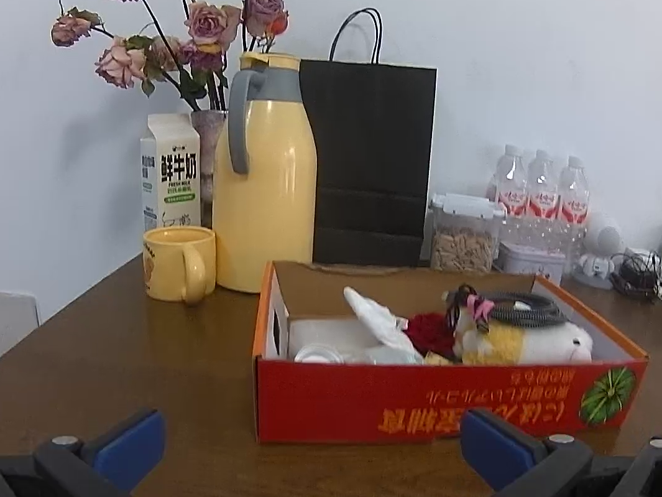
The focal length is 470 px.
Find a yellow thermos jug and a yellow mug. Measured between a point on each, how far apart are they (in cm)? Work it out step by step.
Yellow thermos jug: at (265, 181), depth ≈ 55.7 cm
Yellow mug: at (181, 262), depth ≈ 54.2 cm
Offset across the image ≈ 14.1 cm
Depth offset = 55.7 − 54.2 = 1.5 cm
Straight-line distance = √(offset across the image² + depth offset²) = √(14.1² + 1.5²) = 14.2 cm
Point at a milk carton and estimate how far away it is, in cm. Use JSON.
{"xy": [170, 181], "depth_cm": 64.1}
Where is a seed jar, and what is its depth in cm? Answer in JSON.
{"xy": [464, 234], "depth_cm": 68.0}
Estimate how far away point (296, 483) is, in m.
0.288
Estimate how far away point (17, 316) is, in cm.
95.1
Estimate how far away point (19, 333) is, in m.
0.967
